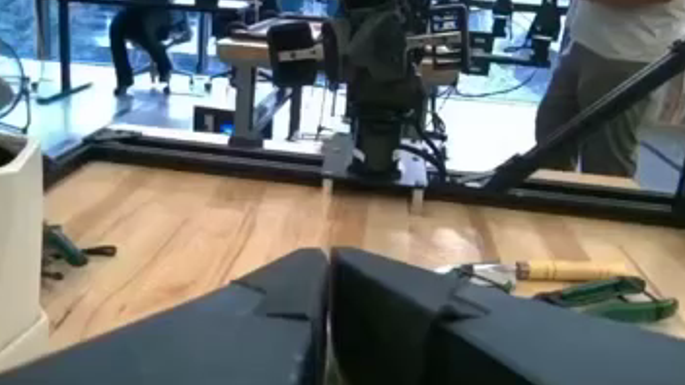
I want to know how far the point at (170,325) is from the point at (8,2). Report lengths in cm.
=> 539.6 centimetres
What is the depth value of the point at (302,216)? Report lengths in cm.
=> 69.4 centimetres
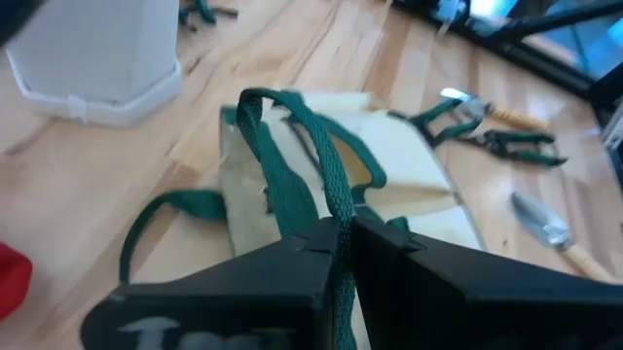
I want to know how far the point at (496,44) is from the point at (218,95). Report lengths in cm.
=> 51.1 centimetres
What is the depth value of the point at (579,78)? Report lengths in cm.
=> 58.7 centimetres
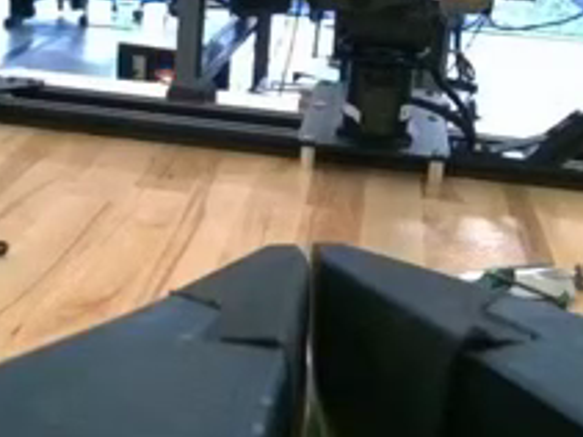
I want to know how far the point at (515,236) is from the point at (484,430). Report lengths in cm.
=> 62.1 centimetres
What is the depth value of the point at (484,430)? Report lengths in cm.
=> 6.5 centimetres
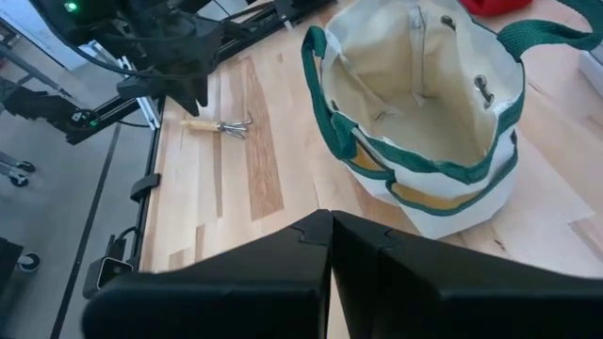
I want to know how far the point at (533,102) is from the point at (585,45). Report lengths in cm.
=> 16.4 centimetres
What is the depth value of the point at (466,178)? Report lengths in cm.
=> 18.0 centimetres
